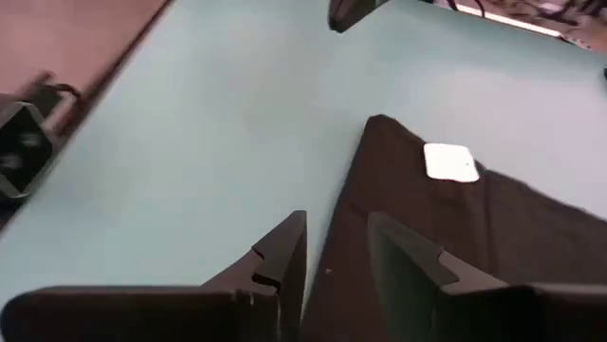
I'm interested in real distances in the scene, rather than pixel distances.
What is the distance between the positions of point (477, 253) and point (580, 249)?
0.12 metres

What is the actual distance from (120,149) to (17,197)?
6.5cm

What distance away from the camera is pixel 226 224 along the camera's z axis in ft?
0.69

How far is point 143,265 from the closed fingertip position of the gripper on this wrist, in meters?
0.13

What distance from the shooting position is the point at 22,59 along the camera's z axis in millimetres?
255

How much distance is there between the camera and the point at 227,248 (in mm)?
200

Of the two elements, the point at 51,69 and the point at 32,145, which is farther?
the point at 51,69

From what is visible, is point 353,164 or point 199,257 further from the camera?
point 353,164

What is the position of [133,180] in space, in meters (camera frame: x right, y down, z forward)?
(-0.121, 0.006, 0.212)

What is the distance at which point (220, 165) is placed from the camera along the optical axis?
0.793 feet

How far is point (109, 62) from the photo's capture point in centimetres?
28.2

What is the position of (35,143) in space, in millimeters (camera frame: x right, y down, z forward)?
(-166, -18, 185)

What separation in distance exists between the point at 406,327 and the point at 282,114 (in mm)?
255

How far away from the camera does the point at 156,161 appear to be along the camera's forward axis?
0.23 m

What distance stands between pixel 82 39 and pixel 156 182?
189mm

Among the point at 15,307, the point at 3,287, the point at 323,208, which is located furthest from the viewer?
the point at 323,208

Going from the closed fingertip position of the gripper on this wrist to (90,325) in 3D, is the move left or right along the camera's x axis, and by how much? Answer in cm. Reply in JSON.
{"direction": "left", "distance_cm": 3.6}

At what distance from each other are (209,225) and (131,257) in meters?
0.05

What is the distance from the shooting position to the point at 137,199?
0.20 metres

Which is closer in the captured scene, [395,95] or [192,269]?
[192,269]

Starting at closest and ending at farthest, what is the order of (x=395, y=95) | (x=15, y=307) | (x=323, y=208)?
(x=15, y=307) → (x=323, y=208) → (x=395, y=95)

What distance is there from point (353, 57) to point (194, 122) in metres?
0.25

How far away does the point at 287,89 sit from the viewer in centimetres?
33.6

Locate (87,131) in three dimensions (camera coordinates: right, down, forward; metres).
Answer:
(-0.163, -0.031, 0.227)

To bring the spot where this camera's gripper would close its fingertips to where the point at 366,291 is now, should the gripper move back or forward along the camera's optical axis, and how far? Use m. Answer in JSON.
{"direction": "forward", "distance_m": 0.097}

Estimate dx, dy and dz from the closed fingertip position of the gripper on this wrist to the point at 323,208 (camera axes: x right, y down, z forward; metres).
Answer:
(0.002, 0.009, 0.132)

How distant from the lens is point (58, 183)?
0.20 metres
